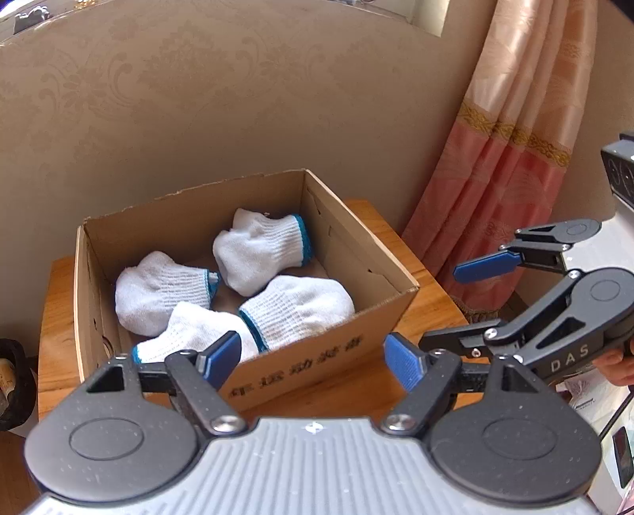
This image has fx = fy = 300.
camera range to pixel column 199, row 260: 37.4 cm.
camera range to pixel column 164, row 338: 24.6 cm.
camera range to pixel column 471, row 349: 13.2 cm.
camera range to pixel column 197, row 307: 27.3 cm.
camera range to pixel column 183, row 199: 31.1 cm.
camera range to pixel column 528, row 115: 56.0 cm.
